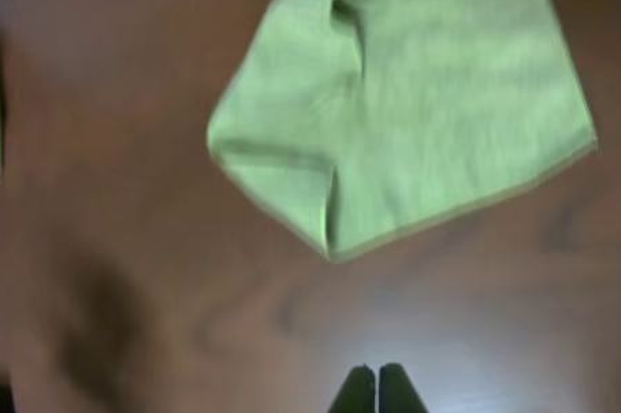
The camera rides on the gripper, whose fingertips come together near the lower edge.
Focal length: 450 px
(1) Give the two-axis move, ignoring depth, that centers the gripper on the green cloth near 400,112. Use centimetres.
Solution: 2.1 cm right and 1.3 cm up
